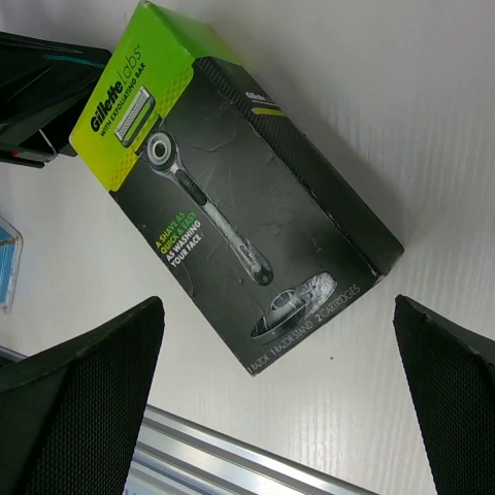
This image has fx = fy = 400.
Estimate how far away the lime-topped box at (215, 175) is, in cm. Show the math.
Actual size ≈ 17.7 cm
Edges: (115, 52), (331, 316)
Apparent size = √((331 − 115)² + (316 − 52)²) = 341 px
Distance = focal length × actual size / apparent size = 400 × 17.7 / 341 = 20.8 cm
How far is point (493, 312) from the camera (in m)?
0.21
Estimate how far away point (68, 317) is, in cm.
37.1
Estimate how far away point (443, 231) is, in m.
0.21
